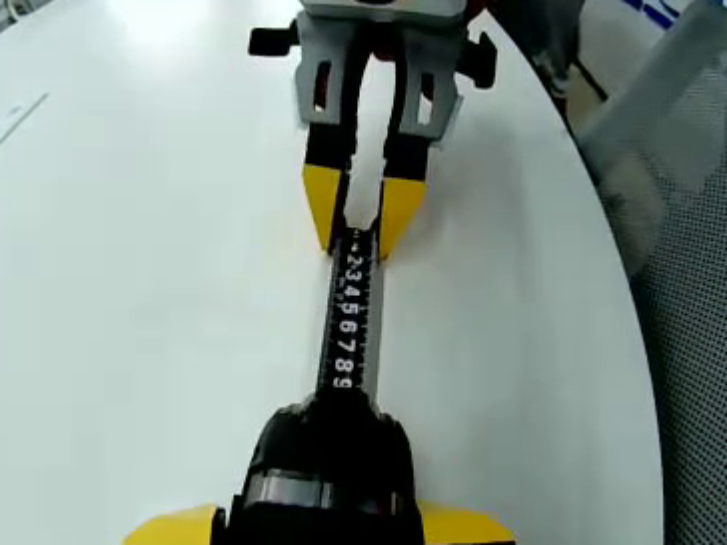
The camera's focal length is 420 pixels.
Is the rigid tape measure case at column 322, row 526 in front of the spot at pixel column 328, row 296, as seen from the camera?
yep
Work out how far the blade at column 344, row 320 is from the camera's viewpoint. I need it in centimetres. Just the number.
20.6
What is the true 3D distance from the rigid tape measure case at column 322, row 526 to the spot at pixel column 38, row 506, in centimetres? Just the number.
17.0
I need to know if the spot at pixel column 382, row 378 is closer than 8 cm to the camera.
nope
